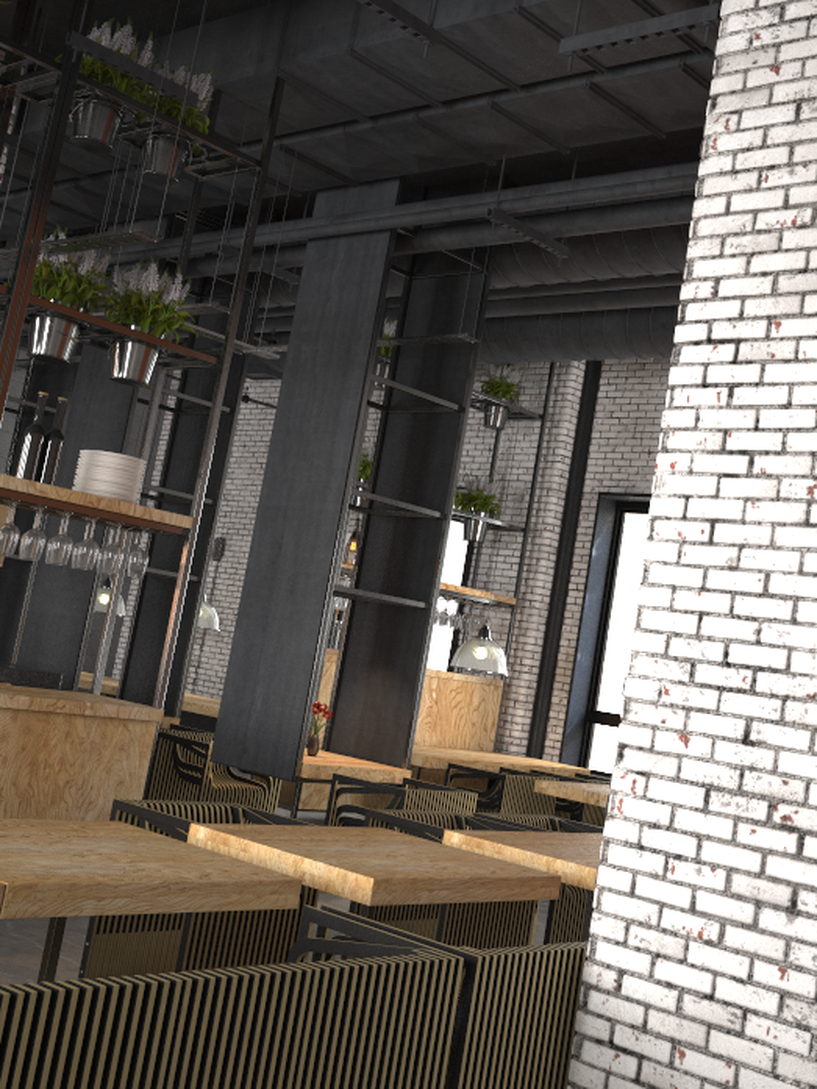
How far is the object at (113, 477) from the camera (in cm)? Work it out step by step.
Edge pixels: (74, 477), (141, 478)
Actual size ≈ 35.0 cm
Apparent size = √((141 − 74)² + (478 − 477)²) = 67 px
Focal length ≈ 1390 px
Depth = focal length × actual size ÷ apparent size = 1390 × 35.0 ÷ 67 = 726.1 cm
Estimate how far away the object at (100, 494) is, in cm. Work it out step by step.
Edge pixels: (72, 491), (138, 493)
Actual size ≈ 34.4 cm
Apparent size = √((138 − 72)² + (493 − 491)²) = 66 px
Depth = focal length × actual size ÷ apparent size = 1390 × 34.4 ÷ 66 = 724.5 cm
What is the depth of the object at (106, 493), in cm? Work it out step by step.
Edge pixels: (73, 491), (139, 494)
Actual size ≈ 34.7 cm
Apparent size = √((139 − 73)² + (494 − 491)²) = 66 px
Depth = focal length × actual size ÷ apparent size = 1390 × 34.7 ÷ 66 = 730.8 cm
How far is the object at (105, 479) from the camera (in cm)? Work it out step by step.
Edge pixels: (74, 480), (141, 482)
Actual size ≈ 35.2 cm
Apparent size = √((141 − 74)² + (482 − 480)²) = 67 px
Depth = focal length × actual size ÷ apparent size = 1390 × 35.2 ÷ 67 = 730.3 cm
